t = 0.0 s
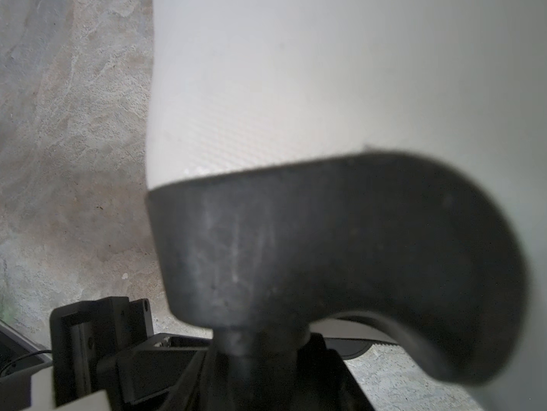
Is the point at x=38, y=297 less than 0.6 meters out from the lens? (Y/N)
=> Y.
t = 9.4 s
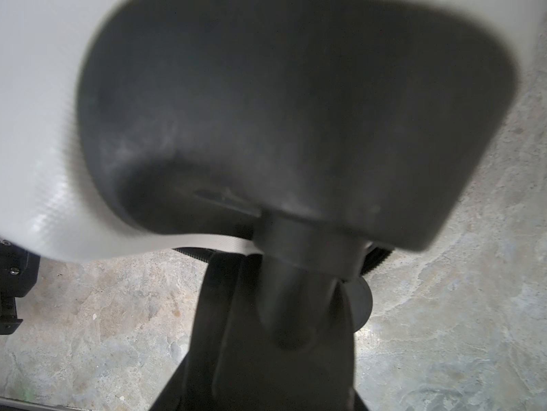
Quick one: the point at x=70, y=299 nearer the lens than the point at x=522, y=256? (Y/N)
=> N.
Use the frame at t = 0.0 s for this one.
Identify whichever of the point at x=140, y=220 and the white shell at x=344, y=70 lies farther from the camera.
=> point at x=140, y=220
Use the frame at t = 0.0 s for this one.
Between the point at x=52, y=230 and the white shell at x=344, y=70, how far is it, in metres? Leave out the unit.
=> 0.414
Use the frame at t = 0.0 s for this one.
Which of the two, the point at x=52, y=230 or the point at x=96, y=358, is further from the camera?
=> point at x=52, y=230
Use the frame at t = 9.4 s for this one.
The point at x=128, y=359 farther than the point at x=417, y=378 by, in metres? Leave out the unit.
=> 0.067
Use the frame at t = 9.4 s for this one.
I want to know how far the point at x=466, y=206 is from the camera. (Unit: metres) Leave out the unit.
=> 0.220
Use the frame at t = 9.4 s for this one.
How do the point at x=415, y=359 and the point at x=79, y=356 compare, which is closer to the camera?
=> point at x=415, y=359
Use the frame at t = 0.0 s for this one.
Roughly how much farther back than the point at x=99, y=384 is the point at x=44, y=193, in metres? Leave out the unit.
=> 0.212
